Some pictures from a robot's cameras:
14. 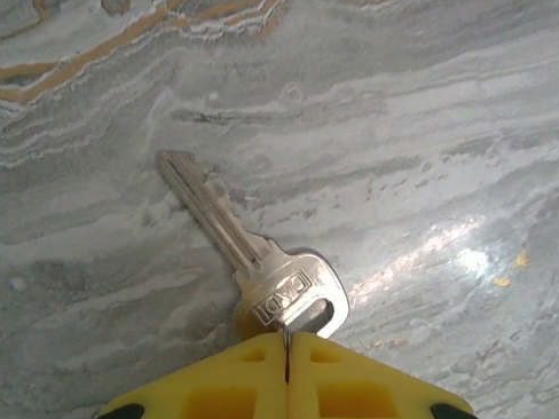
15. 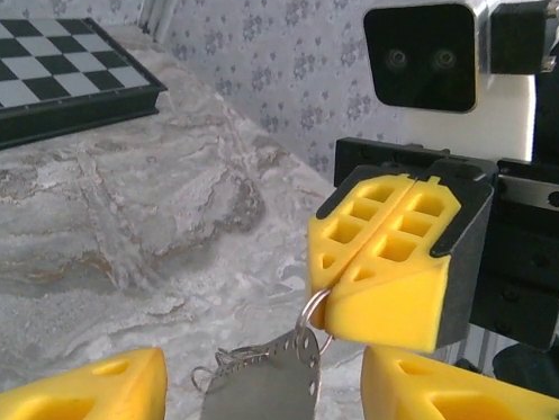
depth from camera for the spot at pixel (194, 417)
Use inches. Approximately 14.1 inches.
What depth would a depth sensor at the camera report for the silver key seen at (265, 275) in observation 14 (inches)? Approximately 3.9 inches.
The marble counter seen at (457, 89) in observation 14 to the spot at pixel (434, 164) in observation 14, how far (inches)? Approximately 0.7 inches.
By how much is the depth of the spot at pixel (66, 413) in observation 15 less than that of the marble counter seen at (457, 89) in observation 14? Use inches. 1.3 inches.
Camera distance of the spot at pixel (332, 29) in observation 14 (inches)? Approximately 3.7 inches.
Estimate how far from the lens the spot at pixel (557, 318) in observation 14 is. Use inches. Approximately 4.7 inches.
